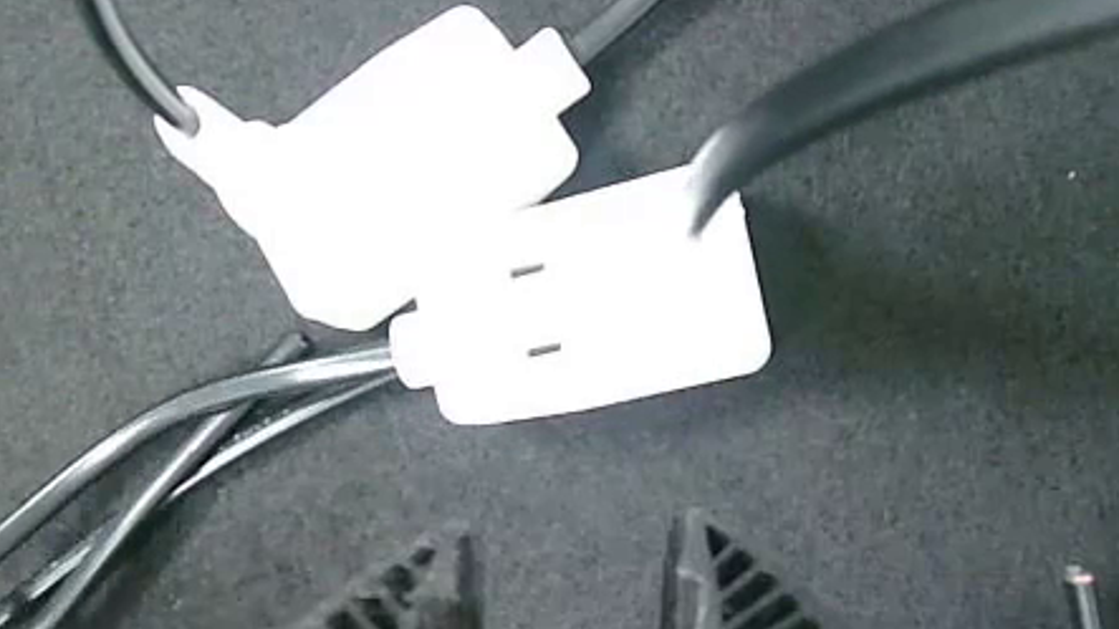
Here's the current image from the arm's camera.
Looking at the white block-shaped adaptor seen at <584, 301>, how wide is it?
Approx. 3.0 cm
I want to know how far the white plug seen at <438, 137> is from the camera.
Approx. 17.2 cm
